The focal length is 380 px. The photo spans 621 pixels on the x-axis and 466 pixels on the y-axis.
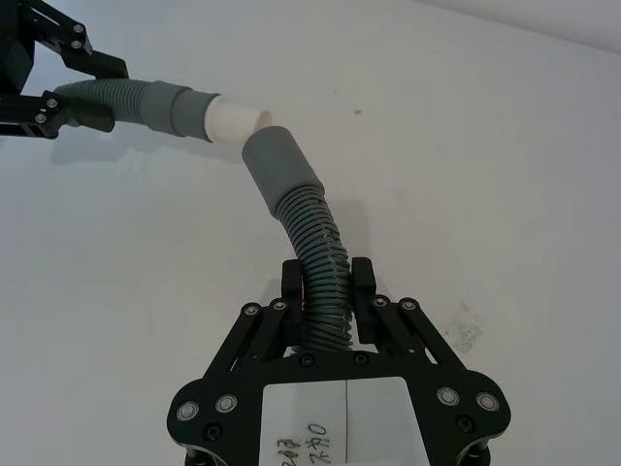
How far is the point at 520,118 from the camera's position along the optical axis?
10.17 inches

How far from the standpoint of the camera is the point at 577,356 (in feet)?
0.621

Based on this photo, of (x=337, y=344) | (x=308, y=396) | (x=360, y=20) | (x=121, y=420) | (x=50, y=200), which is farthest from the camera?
(x=360, y=20)

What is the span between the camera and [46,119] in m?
0.185

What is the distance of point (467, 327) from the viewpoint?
0.654 ft

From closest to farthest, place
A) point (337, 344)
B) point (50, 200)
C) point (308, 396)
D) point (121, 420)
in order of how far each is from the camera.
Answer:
point (308, 396)
point (337, 344)
point (121, 420)
point (50, 200)

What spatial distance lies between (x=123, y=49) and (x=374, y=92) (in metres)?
0.216

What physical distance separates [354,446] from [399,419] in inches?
0.54

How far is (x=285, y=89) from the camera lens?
285 millimetres

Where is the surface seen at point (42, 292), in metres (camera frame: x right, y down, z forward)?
(-0.162, 0.036, 0.226)

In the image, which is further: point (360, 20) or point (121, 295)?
point (360, 20)

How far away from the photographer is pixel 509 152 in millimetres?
246

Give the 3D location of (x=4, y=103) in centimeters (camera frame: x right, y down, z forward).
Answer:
(-14.8, -6.2, 18.2)

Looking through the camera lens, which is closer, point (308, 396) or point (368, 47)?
point (308, 396)

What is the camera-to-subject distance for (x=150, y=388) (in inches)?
7.75

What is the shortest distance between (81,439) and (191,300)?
0.084 metres

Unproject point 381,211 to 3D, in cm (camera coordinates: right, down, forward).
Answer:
(4.2, -1.3, 23.4)

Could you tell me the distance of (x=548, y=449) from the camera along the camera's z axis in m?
0.173

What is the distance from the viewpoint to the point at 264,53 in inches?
12.00

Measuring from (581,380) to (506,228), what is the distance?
8.6cm

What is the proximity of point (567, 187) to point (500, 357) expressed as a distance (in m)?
0.117

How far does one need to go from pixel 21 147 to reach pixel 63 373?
178 mm

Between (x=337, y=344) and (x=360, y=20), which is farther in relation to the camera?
(x=360, y=20)
